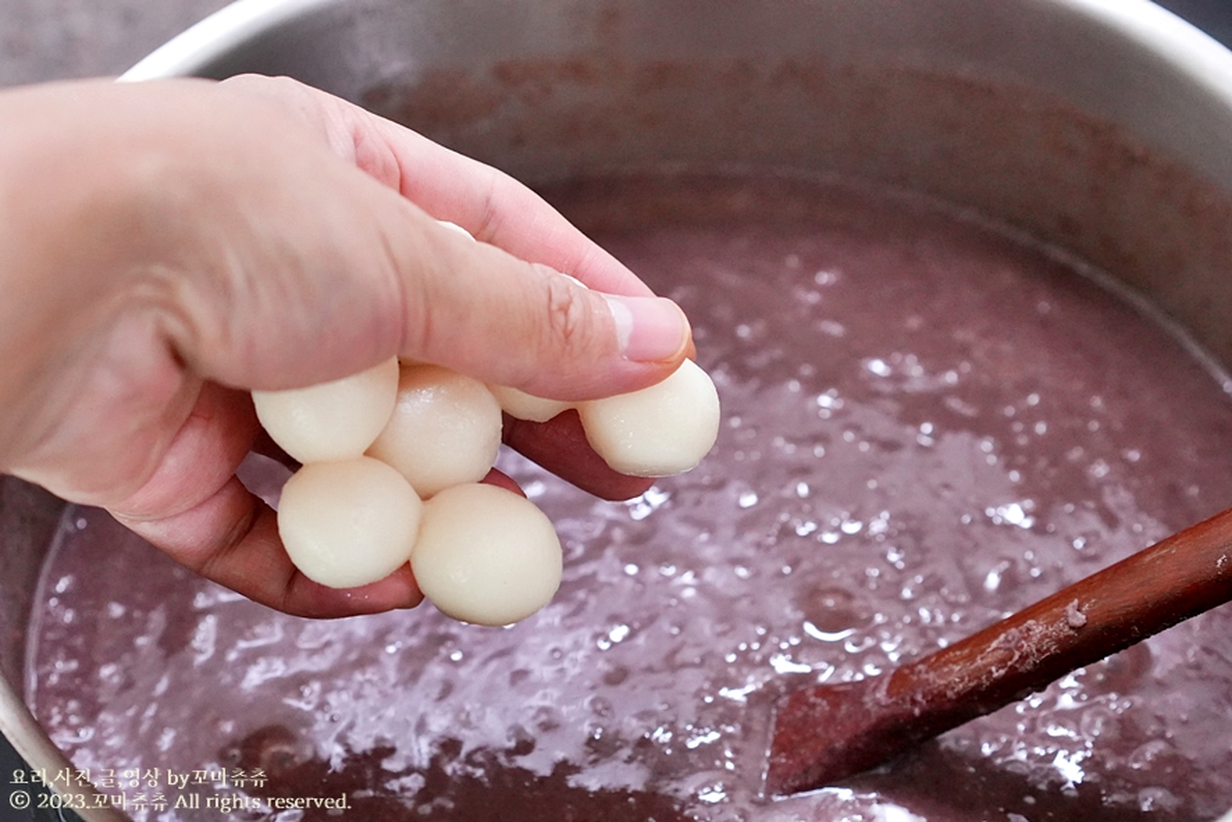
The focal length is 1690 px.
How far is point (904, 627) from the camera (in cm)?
32.8
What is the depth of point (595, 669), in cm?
32.2
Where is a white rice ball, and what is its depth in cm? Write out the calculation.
Pixel: (485, 555)
Opposite edges: (423, 525), (555, 589)
Span in the image = √((555 − 423)² + (589 − 525)²) = 147 px
Real span ≈ 2.4 cm
Distance = focal length × real span ÷ span in the image = 1690 × 2.4 ÷ 147 = 27.6 cm
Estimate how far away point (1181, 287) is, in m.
0.385
